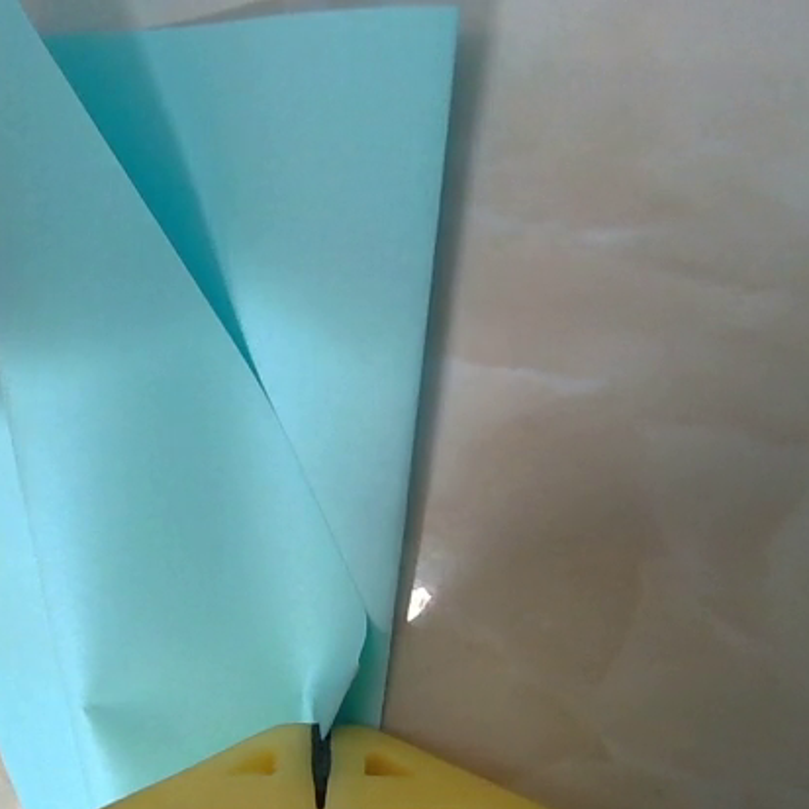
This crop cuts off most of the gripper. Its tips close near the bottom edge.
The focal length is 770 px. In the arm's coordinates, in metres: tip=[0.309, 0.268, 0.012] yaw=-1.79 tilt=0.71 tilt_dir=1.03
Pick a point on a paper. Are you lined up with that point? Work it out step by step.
Paper: pixel (187, 216)
Spot straight below the gripper: (338, 759)
Error right in the image ≈ -0.018 m
Error up in the image ≈ 0.065 m
Image right, in the arm's axes = (cos(yaw), sin(yaw)) = (cos(-1.79), sin(-1.79)) = (-0.217, -0.976)
Image up, in the arm's axes = (-sin(yaw), cos(yaw)) = (0.976, -0.217)
Move = error right · image right + error up · image up = -0.018 · (-0.217, -0.976) + 0.065 · (0.976, -0.217) = (0.067, 0.003) m
Goal = tip + move = (0.309, 0.268) + (0.067, 0.003) = (0.376, 0.271) m
Length of the move = √(0.067² + 0.003²) = 0.067 m
Lined up (within 0.02 m)? 0.067 ≥ 0.02, so no
